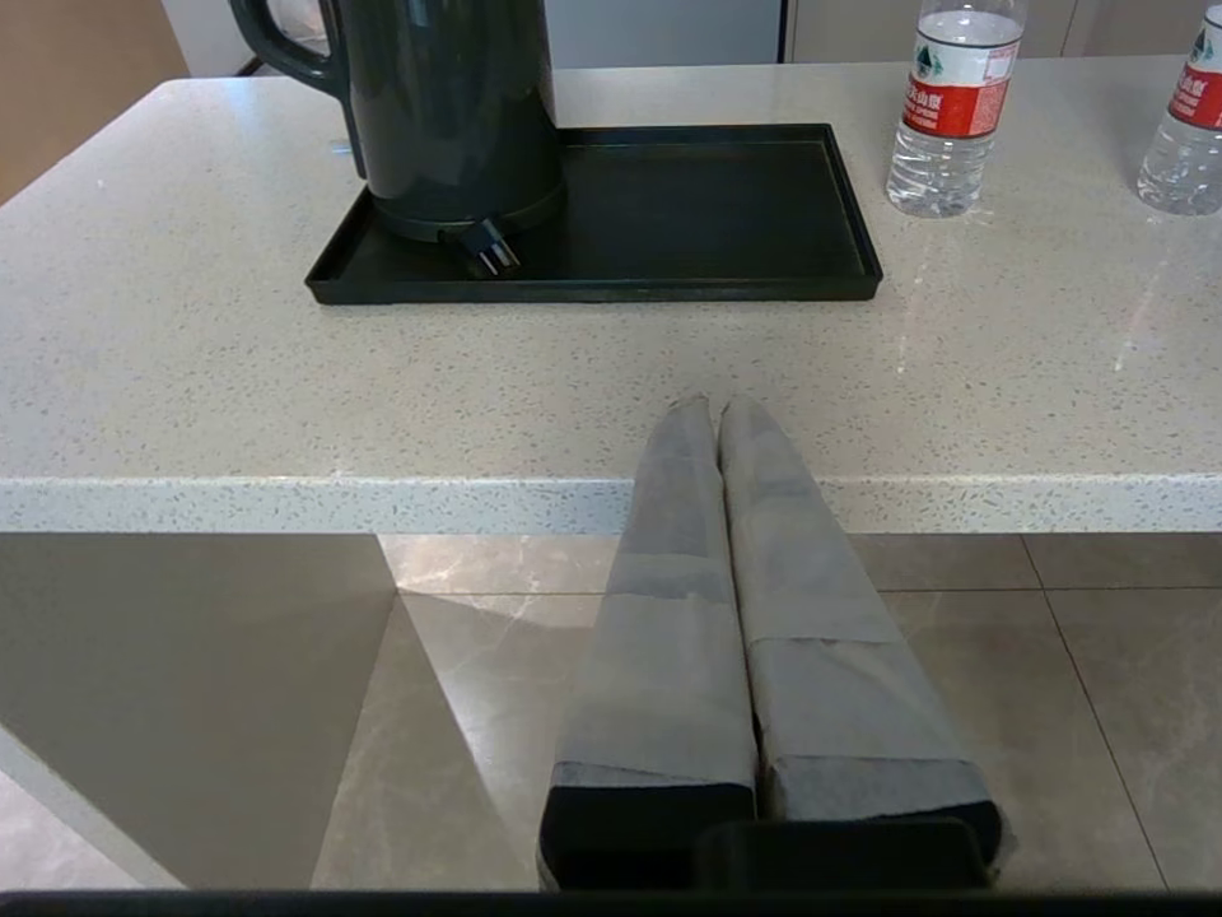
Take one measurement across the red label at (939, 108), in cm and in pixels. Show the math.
Physical span: about 5.9 cm
Endpoints: (905, 107), (1001, 110)
Apparent span = sqrt((1001 - 905)^2 + (110 - 107)^2) = 96 px
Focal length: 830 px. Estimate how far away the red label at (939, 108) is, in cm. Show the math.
Depth = focal length * physical span / apparent span = 830 * 5.9 / 96 = 51.0 cm
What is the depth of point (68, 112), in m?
2.144
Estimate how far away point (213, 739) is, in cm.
86.3
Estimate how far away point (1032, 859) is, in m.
1.060
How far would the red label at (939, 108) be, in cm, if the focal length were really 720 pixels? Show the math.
Depth = focal length * physical span / apparent span = 720 * 5.9 / 96 = 44.2 cm
